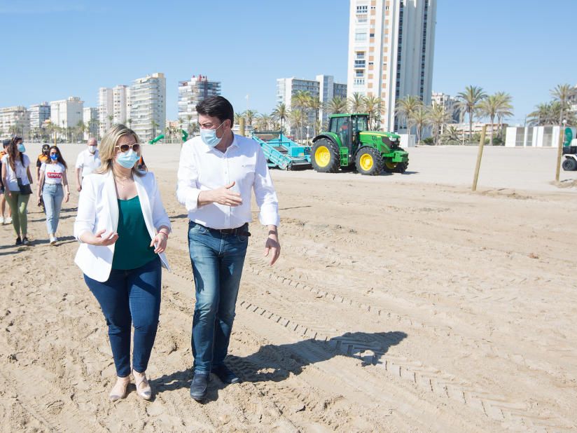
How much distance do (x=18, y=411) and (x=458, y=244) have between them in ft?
20.9

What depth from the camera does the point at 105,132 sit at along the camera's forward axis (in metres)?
3.31

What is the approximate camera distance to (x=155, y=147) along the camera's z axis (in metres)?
51.7

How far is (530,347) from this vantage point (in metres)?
4.15

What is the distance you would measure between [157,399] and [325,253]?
416 centimetres

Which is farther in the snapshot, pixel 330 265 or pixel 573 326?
pixel 330 265

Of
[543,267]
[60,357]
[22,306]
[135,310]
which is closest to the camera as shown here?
[135,310]

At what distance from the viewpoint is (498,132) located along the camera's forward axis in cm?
7021

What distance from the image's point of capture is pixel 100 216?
301cm

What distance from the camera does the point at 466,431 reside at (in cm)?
300

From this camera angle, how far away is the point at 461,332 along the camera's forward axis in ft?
14.6

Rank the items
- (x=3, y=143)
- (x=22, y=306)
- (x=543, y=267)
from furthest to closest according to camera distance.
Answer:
(x=3, y=143) → (x=543, y=267) → (x=22, y=306)

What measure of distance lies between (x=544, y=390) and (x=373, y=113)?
228ft

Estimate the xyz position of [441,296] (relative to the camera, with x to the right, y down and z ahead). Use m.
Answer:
(1.62, 0.85, 5.35)

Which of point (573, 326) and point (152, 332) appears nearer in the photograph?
point (152, 332)

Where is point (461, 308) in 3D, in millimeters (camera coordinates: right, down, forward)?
(1721, 915, 5012)

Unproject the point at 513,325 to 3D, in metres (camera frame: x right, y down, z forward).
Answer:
(2.05, 0.99, 4.60)

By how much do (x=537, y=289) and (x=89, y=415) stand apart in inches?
184

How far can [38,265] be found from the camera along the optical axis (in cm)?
663

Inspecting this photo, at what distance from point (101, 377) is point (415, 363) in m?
2.33

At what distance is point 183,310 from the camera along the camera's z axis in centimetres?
498

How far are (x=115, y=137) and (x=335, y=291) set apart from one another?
325 cm
